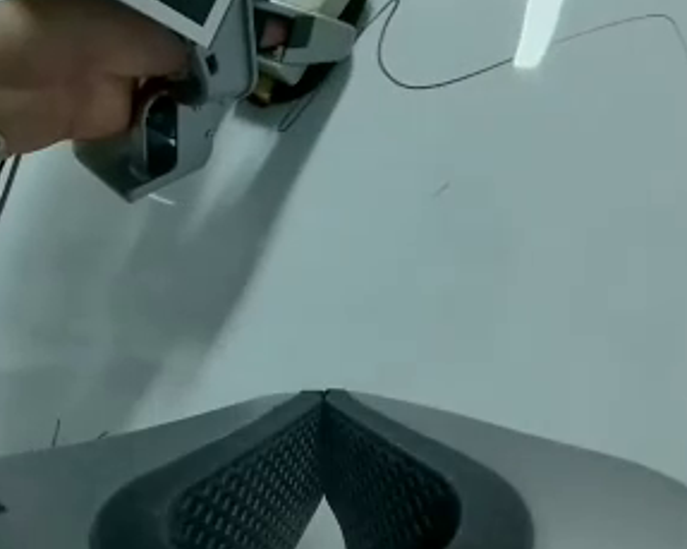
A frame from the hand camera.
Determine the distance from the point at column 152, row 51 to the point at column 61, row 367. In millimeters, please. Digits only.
340
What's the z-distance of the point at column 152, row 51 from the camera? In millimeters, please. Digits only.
128
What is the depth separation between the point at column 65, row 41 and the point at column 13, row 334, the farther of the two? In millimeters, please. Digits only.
249
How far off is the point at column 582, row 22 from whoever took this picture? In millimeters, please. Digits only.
174
